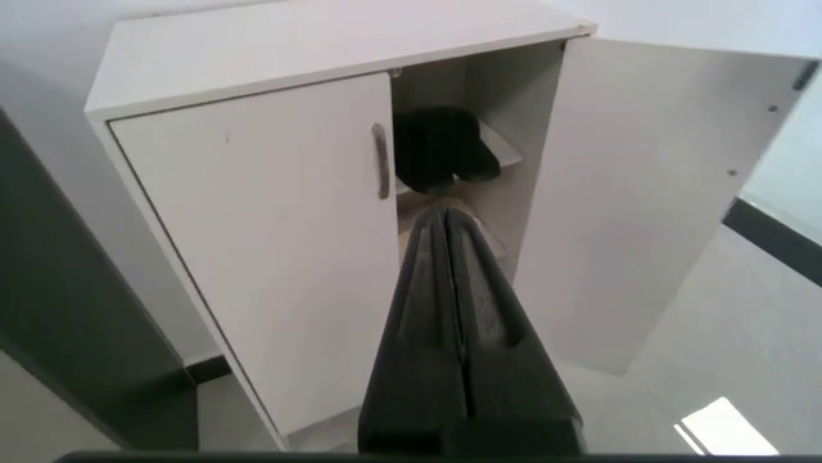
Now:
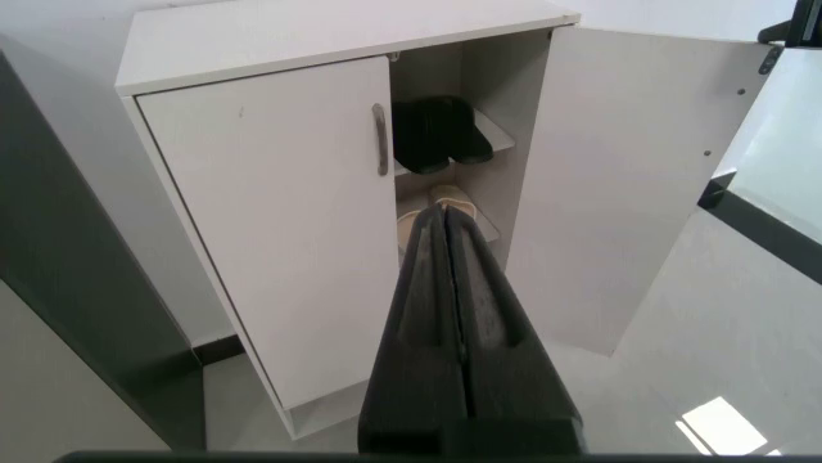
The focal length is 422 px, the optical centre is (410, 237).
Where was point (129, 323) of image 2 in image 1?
[114, 351]
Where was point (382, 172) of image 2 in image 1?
[382, 196]
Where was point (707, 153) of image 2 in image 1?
[731, 172]
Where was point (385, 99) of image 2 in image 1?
[386, 118]
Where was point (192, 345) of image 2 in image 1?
[184, 364]
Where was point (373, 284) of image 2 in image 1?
[373, 309]
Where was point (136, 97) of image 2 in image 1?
[109, 122]
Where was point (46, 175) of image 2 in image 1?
[21, 198]
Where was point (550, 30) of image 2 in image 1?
[563, 41]
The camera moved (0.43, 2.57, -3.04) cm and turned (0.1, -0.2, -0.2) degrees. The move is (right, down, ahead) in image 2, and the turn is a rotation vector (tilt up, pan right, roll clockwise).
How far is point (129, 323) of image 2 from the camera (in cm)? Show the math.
Match in image 1: (114, 351)
Lens distortion: small
With the camera's turn undone = (114, 351) rotated by (-0.1, 0.2, 0.2) degrees = (116, 350)
Shift in y = 350 − 323 = 27 px
Pixels from centre = 350 − 237 = 113 px
Depth = (focal length × move down − pixels from centre × move ahead) / shift = (422 × 2.57 − 113 × (-3.04)) / 27 = (1084.54 − (-343.52)) / 27 = 1428.06 / 27 = 52.9 cm
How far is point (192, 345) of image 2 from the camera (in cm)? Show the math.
Match in image 1: (184, 364)
Lens distortion: small
With the camera's turn undone = (184, 364) rotated by (-0.1, 0.2, 0.2) degrees = (185, 364)
Shift in y = 364 − 345 = 19 px
Pixels from centre = 364 − 237 = 127 px
Depth = (focal length × move down − pixels from centre × move ahead) / shift = (422 × 2.57 − 127 × (-3.04)) / 19 = (1084.54 − (-386.08)) / 19 = 1470.62 / 19 = 77.4 cm
